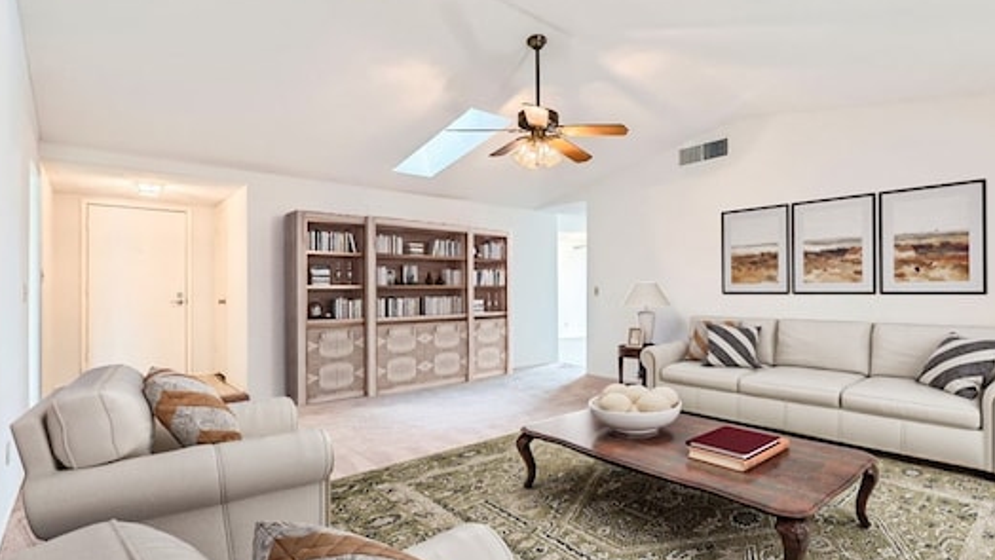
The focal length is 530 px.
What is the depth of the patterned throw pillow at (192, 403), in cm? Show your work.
Endpoints: (153, 369), (220, 443)
Actual span ≈ 36.7 cm
Apparent span = √((220 − 153)² + (443 − 369)²) = 100 px
Depth = focal length × actual span / apparent span = 530 × 36.7 / 100 = 194.5 cm
